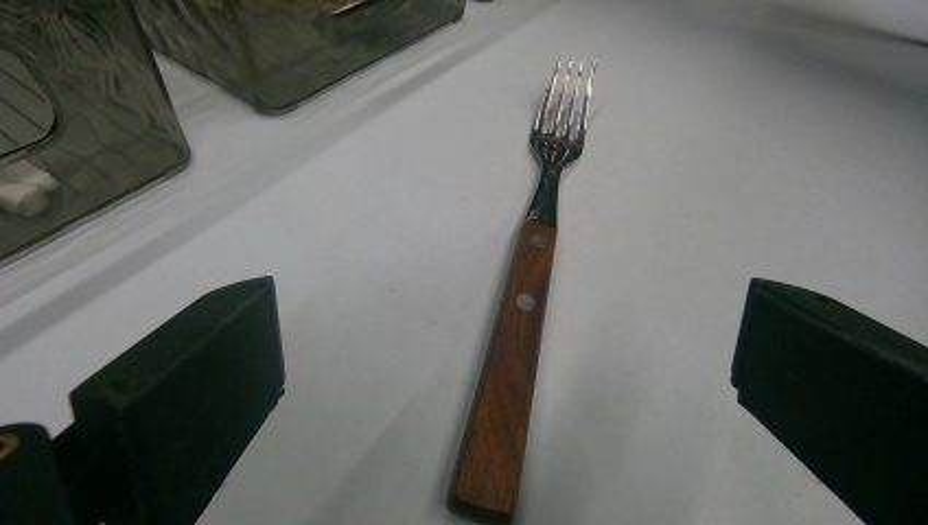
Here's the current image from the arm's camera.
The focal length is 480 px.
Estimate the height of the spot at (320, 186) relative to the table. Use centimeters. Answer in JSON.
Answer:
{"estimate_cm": 0.0}
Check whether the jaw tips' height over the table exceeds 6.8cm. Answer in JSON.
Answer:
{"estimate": false}
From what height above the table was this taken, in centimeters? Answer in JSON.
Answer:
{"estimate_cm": 12.9}
